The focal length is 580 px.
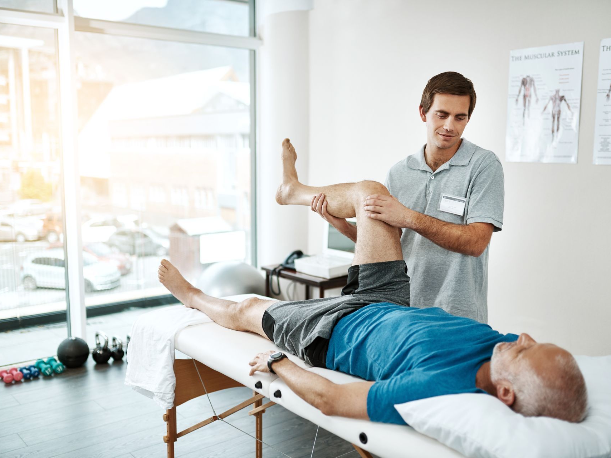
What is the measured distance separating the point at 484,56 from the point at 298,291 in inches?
76.8

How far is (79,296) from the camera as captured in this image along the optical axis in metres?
3.41

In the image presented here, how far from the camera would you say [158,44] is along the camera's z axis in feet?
12.3

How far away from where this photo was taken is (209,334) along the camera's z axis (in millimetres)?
1939

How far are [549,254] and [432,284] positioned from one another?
2.80 ft

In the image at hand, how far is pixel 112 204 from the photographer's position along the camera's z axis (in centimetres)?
370

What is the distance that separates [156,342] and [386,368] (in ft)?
2.93

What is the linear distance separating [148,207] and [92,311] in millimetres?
763

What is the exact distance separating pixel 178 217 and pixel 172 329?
2080 millimetres

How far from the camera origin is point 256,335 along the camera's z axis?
1966mm

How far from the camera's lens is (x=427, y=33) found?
3018mm

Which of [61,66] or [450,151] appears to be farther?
[61,66]

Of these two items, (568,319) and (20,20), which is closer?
(568,319)

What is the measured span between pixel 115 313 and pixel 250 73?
1.92m

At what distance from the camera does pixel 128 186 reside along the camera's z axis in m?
3.76

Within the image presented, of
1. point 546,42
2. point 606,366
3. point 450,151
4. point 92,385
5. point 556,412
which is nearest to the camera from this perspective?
point 556,412

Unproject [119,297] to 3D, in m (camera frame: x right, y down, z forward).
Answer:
(-1.24, 0.46, 3.83)

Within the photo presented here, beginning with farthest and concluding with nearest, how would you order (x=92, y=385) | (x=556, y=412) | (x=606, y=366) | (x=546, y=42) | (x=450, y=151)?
1. (x=92, y=385)
2. (x=546, y=42)
3. (x=450, y=151)
4. (x=606, y=366)
5. (x=556, y=412)

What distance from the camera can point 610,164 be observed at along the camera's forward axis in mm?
2296

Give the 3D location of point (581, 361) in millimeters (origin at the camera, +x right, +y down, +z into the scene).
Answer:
(742, 356, 1545)

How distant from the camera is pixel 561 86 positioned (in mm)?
2434

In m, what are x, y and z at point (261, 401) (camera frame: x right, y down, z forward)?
(-0.18, 0.72, 2.40)

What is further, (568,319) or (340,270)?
(340,270)
